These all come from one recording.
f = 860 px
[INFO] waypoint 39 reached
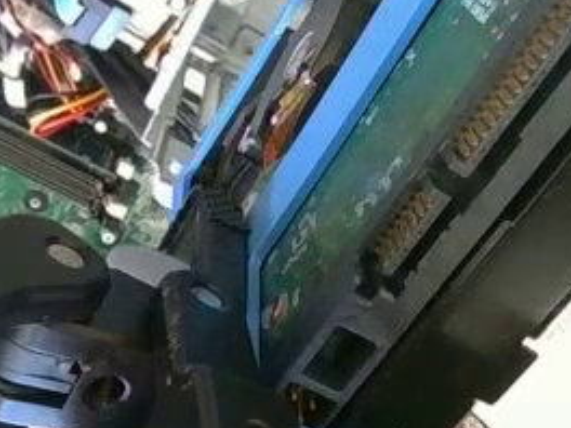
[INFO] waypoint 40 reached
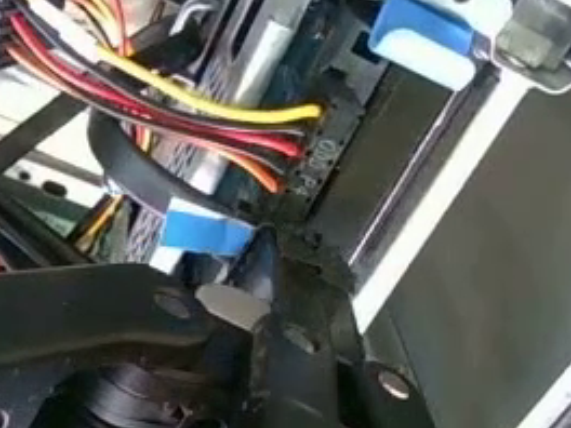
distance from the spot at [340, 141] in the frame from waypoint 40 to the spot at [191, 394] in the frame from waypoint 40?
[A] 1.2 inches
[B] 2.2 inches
[B]

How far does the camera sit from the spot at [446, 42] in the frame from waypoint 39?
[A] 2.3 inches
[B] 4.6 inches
[B]

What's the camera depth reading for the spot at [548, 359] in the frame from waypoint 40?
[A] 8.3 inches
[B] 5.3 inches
[A]

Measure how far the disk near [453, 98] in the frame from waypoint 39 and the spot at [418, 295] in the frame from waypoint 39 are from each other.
0.9 inches.

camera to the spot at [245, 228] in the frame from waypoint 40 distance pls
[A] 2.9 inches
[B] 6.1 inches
[B]

